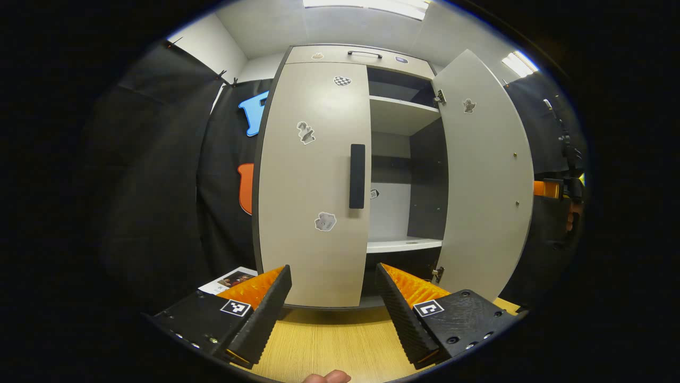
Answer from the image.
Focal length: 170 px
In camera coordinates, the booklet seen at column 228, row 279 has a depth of 18.3 inches.
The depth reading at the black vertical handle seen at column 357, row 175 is 12.5 inches.
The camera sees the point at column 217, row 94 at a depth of 25.5 inches.
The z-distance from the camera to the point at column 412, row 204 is 24.3 inches.
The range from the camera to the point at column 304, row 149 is 13.4 inches.
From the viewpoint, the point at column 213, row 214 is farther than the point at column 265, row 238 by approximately 14.0 inches.
